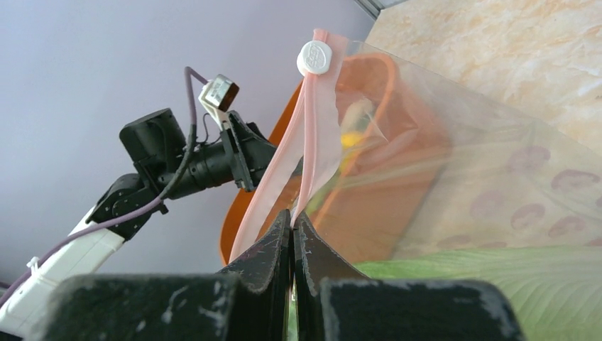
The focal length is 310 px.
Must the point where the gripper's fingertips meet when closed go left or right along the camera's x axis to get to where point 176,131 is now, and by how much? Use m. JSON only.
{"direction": "left", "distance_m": 0.155}

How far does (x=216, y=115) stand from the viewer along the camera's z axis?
40.2cm

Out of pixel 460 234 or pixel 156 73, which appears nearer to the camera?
pixel 460 234

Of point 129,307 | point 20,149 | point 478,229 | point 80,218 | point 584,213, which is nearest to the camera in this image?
point 129,307

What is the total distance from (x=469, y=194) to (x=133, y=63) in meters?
0.690

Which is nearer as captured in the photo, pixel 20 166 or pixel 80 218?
pixel 20 166

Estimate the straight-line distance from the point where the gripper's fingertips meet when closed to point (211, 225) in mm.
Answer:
712

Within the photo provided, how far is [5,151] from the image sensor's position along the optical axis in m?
0.603

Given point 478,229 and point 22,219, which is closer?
point 478,229

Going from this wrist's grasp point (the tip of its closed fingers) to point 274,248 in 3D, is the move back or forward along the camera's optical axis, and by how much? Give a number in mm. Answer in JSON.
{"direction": "back", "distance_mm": 54}

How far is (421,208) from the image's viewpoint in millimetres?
425

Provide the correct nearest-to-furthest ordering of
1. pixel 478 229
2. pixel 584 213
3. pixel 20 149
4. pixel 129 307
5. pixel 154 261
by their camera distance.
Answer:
pixel 129 307 < pixel 584 213 < pixel 478 229 < pixel 20 149 < pixel 154 261

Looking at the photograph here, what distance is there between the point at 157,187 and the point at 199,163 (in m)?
0.062

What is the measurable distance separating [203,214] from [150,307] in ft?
2.647

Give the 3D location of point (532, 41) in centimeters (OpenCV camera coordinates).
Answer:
(32.0, -18.1, 41.8)

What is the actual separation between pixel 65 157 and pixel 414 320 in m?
0.801

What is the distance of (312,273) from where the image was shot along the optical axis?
75 millimetres

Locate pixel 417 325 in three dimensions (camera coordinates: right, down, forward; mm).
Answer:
(12, 15, 30)

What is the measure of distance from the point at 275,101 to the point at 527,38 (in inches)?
21.35

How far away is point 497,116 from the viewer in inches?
16.26

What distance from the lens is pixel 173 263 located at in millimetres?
791

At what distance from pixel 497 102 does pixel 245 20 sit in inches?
22.73

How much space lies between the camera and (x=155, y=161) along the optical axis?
38.5 cm

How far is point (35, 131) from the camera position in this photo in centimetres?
61.5

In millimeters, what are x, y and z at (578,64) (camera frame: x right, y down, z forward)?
(327, -128, 358)

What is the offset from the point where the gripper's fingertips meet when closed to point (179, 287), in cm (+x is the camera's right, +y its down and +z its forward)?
(-0.9, -0.8, -11.6)

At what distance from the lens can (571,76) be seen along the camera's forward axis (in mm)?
359
